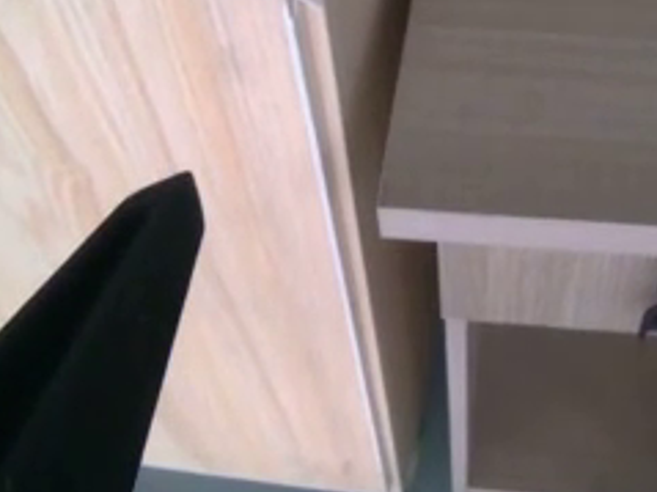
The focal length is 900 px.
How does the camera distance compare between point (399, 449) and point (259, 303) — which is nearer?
point (259, 303)

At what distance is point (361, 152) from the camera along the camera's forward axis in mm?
570

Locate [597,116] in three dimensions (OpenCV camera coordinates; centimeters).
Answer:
(15.0, -7.2, 49.8)

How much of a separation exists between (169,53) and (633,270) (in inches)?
10.97

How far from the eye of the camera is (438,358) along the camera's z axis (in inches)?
45.71

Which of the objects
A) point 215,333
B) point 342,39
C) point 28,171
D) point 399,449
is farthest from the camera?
point 399,449

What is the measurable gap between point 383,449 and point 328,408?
114 mm

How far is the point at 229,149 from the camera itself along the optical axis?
1.768ft

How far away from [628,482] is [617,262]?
559 mm

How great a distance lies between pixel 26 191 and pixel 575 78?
35.9 cm

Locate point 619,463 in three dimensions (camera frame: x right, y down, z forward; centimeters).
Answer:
(32.2, 24.3, 98.7)

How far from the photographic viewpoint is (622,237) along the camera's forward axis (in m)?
0.464

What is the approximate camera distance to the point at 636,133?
19.27 inches

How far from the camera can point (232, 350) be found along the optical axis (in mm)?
779

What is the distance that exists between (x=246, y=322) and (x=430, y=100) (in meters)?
0.281

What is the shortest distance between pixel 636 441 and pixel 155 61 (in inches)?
29.16

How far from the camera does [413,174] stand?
1.608ft

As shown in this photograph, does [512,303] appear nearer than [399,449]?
Yes

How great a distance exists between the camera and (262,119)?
1.671ft

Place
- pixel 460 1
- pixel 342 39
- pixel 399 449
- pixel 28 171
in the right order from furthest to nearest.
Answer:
1. pixel 399 449
2. pixel 28 171
3. pixel 460 1
4. pixel 342 39

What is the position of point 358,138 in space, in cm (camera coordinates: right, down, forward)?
(1.8, -6.4, 55.8)

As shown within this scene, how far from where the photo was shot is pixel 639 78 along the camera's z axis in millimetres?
511
